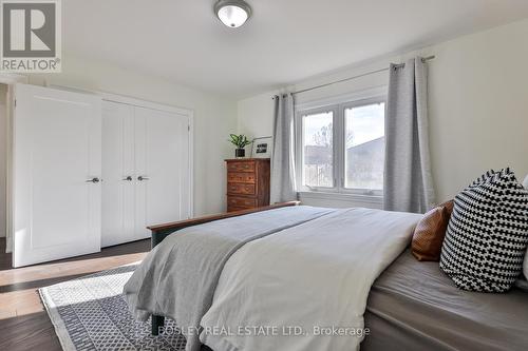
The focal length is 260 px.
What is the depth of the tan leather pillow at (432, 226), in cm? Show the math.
Edge pixels: (447, 201), (430, 261)
Real size ≈ 28.8 cm
Size in pixels = √((447 − 430)² + (261 − 201)²) = 62 px
Distance from the camera = focal length × real size / size in pixels = 260 × 28.8 / 62 = 120.8 cm
